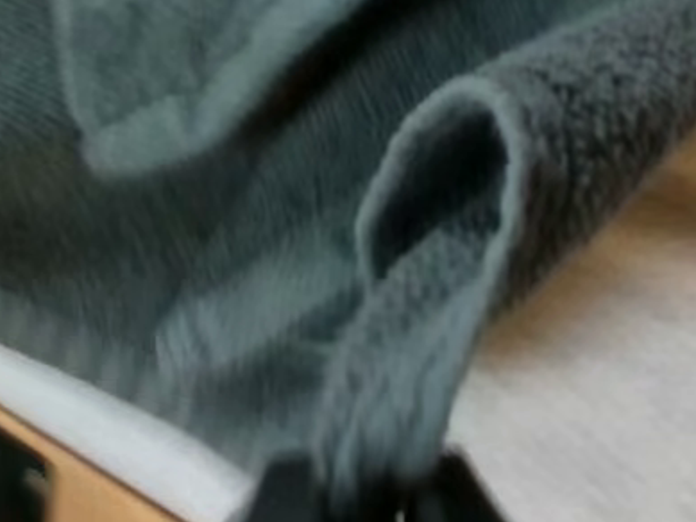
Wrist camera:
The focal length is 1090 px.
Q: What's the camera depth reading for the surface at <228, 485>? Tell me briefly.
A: Maybe 0.375 m.
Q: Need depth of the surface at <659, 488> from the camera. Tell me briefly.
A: Around 0.272 m.
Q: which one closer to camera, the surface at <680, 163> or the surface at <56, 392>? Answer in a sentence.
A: The surface at <680, 163> sits closer.
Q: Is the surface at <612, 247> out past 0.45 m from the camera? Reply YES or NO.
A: NO
